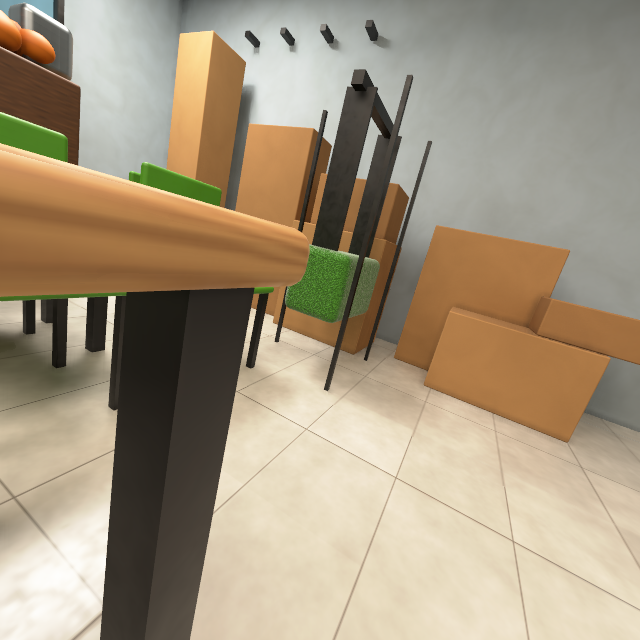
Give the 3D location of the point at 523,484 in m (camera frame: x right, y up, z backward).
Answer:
(0.871, -0.704, -1.283)

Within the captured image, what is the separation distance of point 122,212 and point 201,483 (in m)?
0.23

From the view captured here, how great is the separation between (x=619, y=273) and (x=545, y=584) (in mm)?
2268

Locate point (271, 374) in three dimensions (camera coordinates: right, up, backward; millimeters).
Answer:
(-277, -311, -1710)

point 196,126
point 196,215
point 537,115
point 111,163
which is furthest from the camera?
point 111,163

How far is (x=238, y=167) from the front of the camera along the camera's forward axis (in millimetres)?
3539

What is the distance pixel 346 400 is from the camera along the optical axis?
5.331 ft

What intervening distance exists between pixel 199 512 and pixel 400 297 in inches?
109.38

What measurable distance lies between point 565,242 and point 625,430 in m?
1.44

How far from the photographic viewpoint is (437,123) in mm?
2558

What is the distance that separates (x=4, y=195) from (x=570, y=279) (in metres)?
2.98

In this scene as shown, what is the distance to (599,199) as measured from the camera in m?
2.16

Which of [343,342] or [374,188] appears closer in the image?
[374,188]

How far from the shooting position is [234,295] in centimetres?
21.4

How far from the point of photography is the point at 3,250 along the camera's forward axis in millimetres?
82

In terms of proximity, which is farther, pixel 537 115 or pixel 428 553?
pixel 537 115

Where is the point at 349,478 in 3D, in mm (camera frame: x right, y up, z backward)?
(106, -569, -1077)

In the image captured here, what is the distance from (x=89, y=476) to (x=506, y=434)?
1906mm

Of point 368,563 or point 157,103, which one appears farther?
point 157,103

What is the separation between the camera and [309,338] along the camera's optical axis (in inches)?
98.24

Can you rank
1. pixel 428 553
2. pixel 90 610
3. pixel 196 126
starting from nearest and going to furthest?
1. pixel 90 610
2. pixel 428 553
3. pixel 196 126

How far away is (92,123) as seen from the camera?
127.26 inches

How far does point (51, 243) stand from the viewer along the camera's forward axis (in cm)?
9.0
